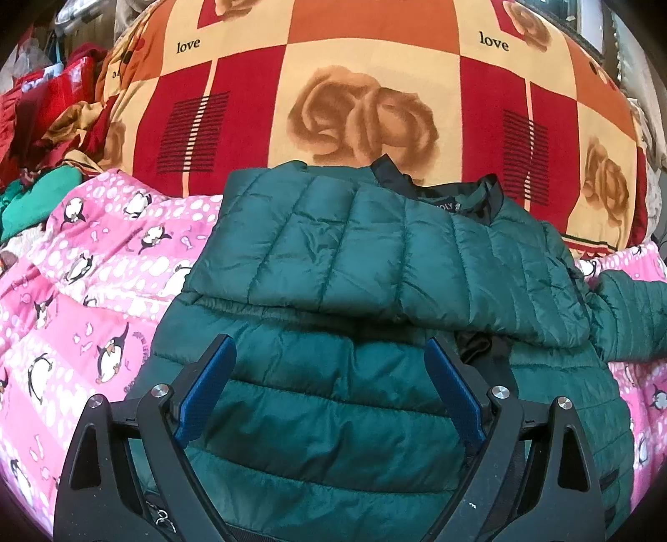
> Which has more distance from the camera: pixel column 428, row 143 or the dark green quilted puffer jacket at column 375, row 259?
pixel column 428, row 143
> Pixel column 196, row 342 — depth?
~5.4 inches
> Which one is more distant from the lens: pixel column 527, row 383 or pixel column 200, row 171?
pixel column 200, row 171
> Has pixel column 216, row 327 got more than 3.5 inches of space between it and the camera?
yes
> How far off is pixel column 406, row 438 from whoever took this picture?
~4.3 inches
